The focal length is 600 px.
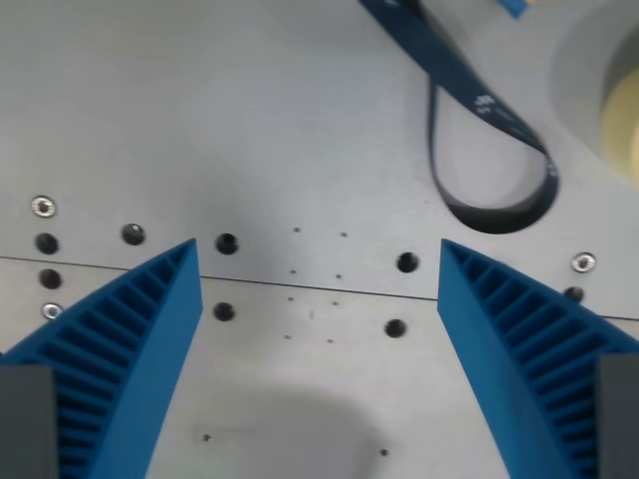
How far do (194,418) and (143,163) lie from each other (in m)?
0.23

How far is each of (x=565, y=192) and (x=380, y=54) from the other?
16.8cm

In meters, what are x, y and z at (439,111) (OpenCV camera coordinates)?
(0.081, -0.097, 0.414)

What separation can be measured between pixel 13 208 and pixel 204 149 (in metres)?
0.15

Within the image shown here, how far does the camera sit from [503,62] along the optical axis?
40.2 centimetres

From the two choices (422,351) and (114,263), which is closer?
(114,263)

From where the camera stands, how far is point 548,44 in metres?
0.40

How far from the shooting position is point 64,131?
421mm

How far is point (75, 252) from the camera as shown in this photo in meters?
0.46

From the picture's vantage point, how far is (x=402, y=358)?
504 millimetres

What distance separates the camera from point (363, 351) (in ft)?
1.64

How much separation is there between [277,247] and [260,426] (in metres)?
0.17

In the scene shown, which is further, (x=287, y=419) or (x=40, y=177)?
(x=287, y=419)

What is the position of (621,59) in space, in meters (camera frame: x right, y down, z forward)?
(0.198, -0.128, 0.402)

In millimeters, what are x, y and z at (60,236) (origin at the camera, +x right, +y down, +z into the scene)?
(-194, -13, 455)

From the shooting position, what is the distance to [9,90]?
1.341 ft

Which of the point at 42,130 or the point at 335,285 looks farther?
the point at 335,285

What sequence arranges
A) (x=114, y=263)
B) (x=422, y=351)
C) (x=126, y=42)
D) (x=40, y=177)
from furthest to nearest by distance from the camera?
1. (x=422, y=351)
2. (x=114, y=263)
3. (x=40, y=177)
4. (x=126, y=42)

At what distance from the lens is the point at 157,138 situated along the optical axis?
0.42 m

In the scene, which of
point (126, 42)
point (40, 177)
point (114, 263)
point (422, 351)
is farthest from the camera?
point (422, 351)

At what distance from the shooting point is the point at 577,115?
418 mm

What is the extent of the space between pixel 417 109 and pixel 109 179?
0.22 m

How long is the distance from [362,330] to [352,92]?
0.19 meters
